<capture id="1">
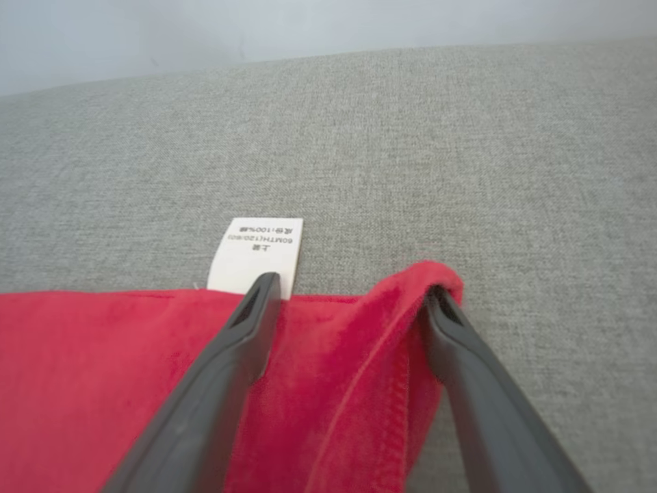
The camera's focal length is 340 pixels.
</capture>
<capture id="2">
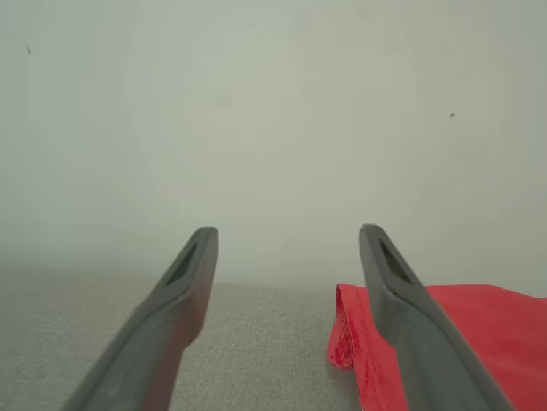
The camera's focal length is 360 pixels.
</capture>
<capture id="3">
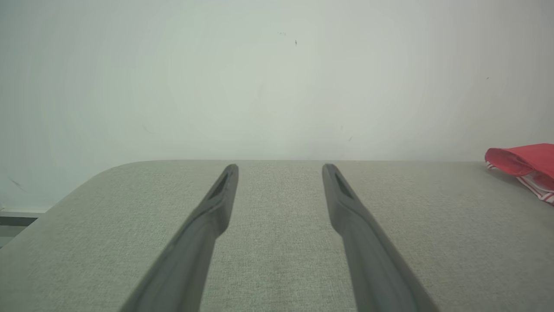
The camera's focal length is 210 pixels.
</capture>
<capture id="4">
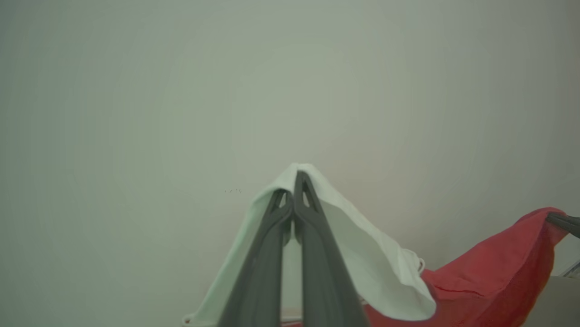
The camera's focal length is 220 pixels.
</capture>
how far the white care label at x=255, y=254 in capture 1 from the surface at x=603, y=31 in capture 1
38.8 centimeters
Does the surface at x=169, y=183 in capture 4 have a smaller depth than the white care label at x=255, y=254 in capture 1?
no
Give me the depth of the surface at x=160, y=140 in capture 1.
16.5 centimeters
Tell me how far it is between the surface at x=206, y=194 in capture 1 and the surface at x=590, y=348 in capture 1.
14.4 centimeters
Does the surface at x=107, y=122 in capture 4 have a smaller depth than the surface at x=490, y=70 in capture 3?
yes
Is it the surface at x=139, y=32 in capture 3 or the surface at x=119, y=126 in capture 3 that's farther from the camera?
the surface at x=119, y=126 in capture 3
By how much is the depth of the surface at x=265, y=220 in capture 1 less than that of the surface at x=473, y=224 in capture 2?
39.9 centimeters
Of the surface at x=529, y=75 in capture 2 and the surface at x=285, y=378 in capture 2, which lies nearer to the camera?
the surface at x=285, y=378 in capture 2
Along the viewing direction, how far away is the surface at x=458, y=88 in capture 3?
59.1 centimeters
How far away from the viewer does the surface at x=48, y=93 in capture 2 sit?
49.8 centimeters
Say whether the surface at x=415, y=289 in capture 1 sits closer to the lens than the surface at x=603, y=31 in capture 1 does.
yes
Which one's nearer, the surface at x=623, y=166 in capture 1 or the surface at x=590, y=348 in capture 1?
the surface at x=590, y=348 in capture 1
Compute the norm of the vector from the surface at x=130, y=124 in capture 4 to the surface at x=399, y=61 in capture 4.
40.7 centimeters
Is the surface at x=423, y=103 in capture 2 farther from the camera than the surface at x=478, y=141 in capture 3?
no
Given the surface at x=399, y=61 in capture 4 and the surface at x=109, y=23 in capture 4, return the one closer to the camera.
the surface at x=109, y=23 in capture 4
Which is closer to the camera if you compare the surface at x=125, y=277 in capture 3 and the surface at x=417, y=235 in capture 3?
the surface at x=125, y=277 in capture 3
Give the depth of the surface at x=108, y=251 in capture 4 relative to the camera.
23.0 centimeters
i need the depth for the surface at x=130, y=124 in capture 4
22.3 centimeters
